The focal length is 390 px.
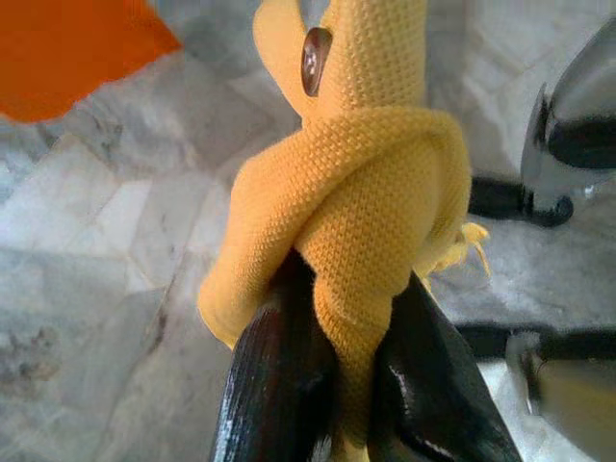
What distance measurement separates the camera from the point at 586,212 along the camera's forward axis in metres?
0.653

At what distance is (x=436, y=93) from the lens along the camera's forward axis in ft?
2.445

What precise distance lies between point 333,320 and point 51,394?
935 mm

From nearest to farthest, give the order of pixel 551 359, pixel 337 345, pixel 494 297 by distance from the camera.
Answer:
pixel 337 345 → pixel 551 359 → pixel 494 297

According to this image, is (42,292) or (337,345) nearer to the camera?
(337,345)

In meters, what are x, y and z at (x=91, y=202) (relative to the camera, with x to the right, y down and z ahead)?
(-0.474, -0.060, 0.839)

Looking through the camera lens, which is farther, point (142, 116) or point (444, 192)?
point (142, 116)

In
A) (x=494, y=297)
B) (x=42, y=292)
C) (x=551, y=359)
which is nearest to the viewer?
(x=551, y=359)

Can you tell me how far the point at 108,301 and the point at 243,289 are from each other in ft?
2.702

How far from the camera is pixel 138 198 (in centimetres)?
82.0

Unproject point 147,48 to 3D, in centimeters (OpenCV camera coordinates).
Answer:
(-36.8, -41.1, 87.2)

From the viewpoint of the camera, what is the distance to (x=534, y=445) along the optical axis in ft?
1.963

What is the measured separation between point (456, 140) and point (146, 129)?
90.0 centimetres

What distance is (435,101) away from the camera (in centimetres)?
74.3

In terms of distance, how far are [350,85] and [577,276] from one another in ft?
2.388

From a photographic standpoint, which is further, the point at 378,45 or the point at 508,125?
the point at 508,125

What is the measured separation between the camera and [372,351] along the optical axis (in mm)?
60

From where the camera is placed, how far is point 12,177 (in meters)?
0.887

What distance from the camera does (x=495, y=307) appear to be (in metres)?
0.649

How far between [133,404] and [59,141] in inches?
23.82

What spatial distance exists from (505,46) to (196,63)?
2.109 ft

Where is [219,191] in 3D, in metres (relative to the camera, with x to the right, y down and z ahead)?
(-0.185, -0.080, 0.792)

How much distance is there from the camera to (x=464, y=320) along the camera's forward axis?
655 mm
